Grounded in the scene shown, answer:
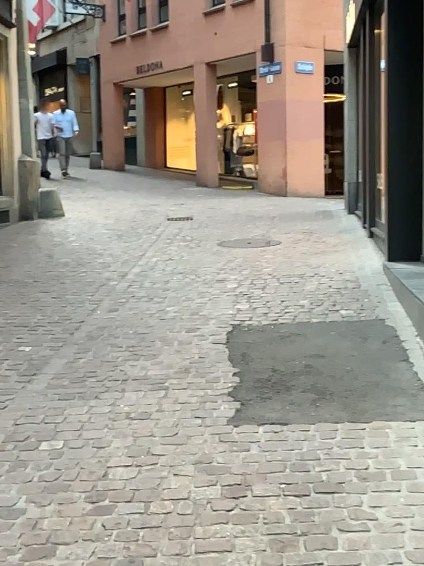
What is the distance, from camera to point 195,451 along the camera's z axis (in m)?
3.68

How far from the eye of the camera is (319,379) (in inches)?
180

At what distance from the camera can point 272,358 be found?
16.4 ft

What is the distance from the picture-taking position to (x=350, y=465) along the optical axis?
3.45 metres

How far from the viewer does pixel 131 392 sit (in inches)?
178

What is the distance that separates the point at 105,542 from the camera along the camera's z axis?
2.93m

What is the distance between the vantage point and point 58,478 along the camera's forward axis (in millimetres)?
3477
